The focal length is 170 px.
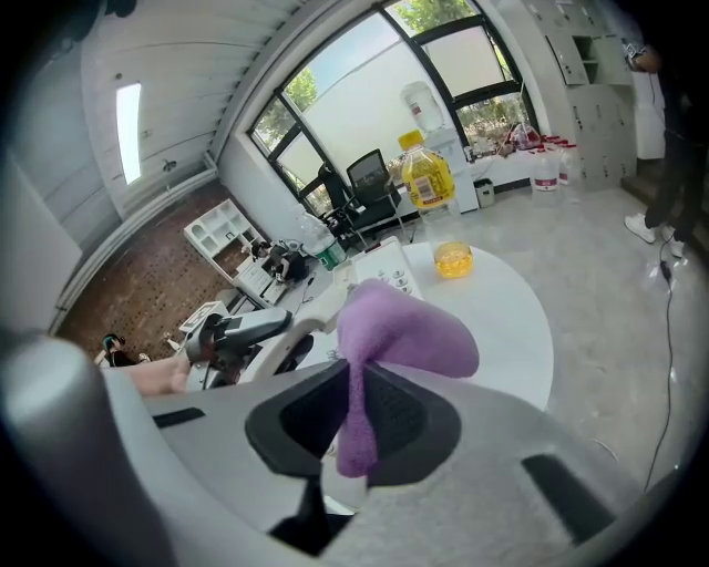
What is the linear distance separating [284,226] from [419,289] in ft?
10.61

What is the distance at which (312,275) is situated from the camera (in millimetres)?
2576

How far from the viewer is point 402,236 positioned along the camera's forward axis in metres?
1.90

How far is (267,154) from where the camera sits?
2291 millimetres

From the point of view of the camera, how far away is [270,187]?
2.44 m

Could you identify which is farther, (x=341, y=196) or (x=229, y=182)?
(x=229, y=182)

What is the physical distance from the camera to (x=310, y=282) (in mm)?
2396

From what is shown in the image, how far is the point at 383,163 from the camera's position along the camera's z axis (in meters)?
1.52

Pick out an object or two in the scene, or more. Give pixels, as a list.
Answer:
- ceiling strip (131, 116)
- cloth (404, 331)

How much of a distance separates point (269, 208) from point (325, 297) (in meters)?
3.26

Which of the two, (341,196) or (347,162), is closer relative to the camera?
(341,196)

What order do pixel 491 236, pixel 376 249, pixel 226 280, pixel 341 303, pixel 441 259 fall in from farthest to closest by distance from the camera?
1. pixel 226 280
2. pixel 491 236
3. pixel 376 249
4. pixel 441 259
5. pixel 341 303

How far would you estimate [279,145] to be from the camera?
84.28 inches

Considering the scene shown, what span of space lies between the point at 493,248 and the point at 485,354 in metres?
1.28

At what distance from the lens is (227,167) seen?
233.8 cm

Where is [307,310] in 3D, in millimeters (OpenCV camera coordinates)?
(-58, 39, 194)

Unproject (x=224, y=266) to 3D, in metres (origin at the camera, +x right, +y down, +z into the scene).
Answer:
(-2.355, -0.219, 2.531)

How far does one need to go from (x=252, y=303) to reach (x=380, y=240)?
7.892 ft
